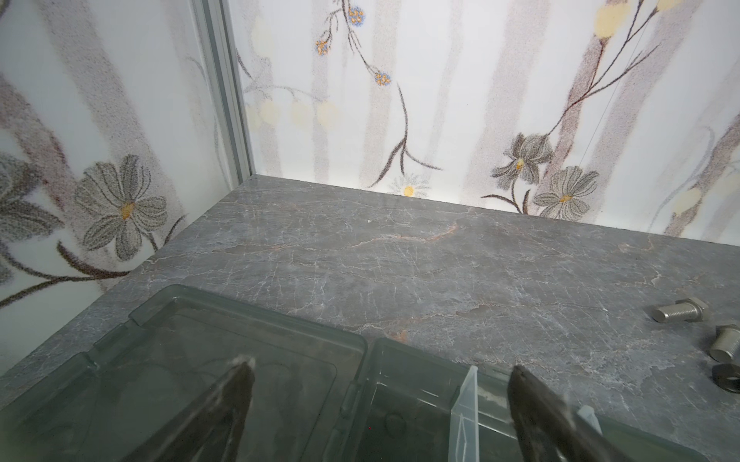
Distance of the surface at (140,424) from the lens?

0.170 m

The surface at (357,261) closer than 0.15 m to the lens?

no

The surface at (460,432) nearer to the lens than the surface at (663,123)?

yes

Report the depth value at the surface at (356,131).

0.452 m

Is the surface at (533,386) or the surface at (395,75) the nearer one?

the surface at (533,386)

